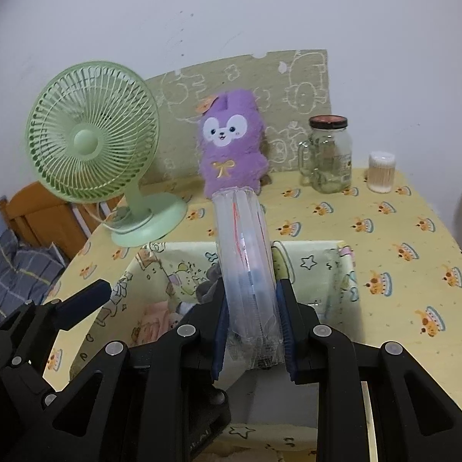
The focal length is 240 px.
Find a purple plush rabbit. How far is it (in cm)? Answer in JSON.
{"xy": [232, 127], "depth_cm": 41.8}
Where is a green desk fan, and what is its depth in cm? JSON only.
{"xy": [92, 137], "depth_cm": 24.0}
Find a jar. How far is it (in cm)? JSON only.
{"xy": [324, 156], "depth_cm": 39.9}
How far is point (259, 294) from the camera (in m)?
0.104
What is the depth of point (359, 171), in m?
0.500
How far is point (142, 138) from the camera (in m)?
0.302
